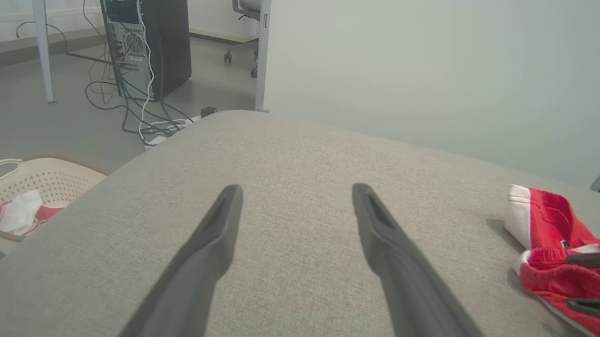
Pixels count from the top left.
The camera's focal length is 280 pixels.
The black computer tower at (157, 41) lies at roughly 134.7 cm from the camera.
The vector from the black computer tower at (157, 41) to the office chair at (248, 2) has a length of 94.9 cm.
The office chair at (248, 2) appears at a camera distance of 201.9 cm.
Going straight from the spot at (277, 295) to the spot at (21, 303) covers 20.3 cm.
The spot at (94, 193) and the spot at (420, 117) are 75.3 cm apart.
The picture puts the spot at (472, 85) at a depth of 69.6 cm.
